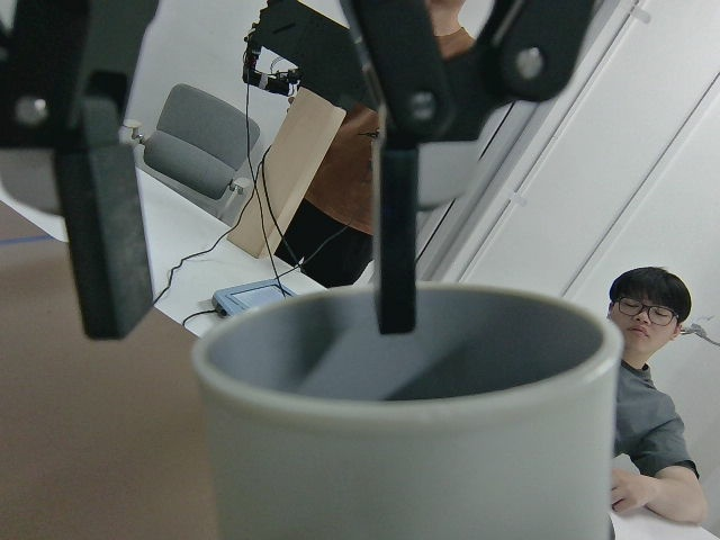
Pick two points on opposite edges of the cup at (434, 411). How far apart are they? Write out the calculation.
Actual size ≈ 8.3 cm
Opposite edges: (206, 411), (613, 411)
Size in pixels = 613 − 206 = 407 px
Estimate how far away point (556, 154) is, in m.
2.24
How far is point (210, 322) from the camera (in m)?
0.86
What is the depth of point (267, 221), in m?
1.21
